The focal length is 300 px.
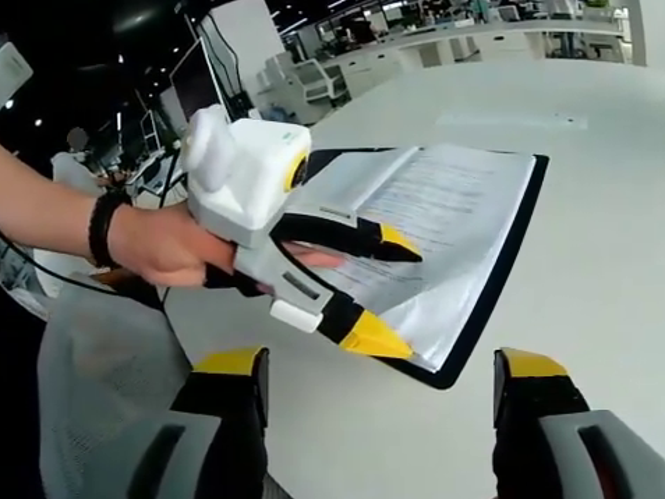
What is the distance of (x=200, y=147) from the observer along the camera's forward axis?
0.138 meters

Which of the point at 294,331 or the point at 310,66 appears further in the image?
the point at 310,66

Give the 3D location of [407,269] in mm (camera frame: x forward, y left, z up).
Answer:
(257, -67, -19)

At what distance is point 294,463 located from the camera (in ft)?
0.578

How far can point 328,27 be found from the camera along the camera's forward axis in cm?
433.1

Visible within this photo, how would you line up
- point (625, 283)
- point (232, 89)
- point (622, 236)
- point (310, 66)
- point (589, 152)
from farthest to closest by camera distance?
1. point (232, 89)
2. point (310, 66)
3. point (589, 152)
4. point (622, 236)
5. point (625, 283)

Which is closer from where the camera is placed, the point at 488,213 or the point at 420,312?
the point at 420,312

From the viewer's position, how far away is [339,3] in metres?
4.082

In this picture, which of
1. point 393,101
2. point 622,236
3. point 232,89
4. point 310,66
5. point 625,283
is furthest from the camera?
point 232,89

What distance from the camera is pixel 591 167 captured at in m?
0.242

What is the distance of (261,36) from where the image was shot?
3666 millimetres

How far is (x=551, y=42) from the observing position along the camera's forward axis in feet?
8.144

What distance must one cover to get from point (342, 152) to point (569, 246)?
455 millimetres

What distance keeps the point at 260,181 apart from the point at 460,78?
0.810 metres

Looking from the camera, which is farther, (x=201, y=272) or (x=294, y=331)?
(x=294, y=331)

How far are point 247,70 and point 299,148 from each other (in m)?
4.569

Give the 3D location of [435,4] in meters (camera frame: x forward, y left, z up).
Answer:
(3.735, -1.711, 4.465)

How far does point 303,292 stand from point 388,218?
0.169 m

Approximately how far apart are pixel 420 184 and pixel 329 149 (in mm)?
320

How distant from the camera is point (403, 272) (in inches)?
10.07

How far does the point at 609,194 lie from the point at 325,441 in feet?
1.179

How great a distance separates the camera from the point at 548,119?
356mm

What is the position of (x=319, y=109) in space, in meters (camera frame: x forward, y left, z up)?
(3.311, 0.194, 1.700)
